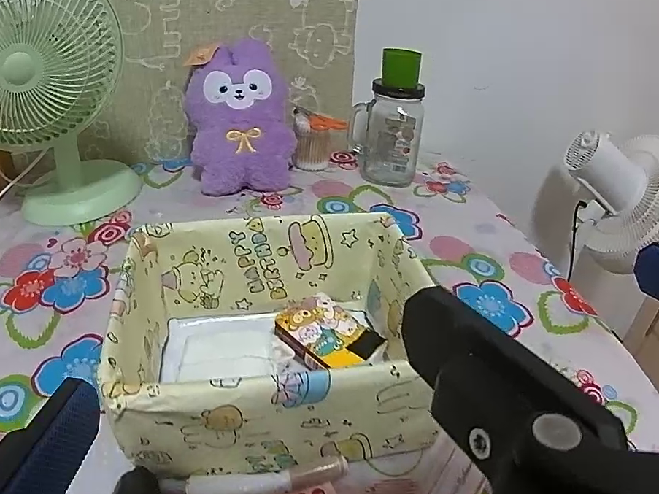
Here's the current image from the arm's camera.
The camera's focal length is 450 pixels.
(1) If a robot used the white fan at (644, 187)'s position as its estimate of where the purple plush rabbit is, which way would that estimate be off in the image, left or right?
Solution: Right
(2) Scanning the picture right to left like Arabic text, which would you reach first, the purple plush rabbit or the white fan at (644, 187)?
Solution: The white fan
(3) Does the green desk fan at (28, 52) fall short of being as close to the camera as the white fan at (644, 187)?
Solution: No
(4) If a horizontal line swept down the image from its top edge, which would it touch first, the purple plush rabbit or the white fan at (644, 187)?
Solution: The purple plush rabbit
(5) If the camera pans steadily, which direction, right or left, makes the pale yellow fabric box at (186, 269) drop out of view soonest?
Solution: Right
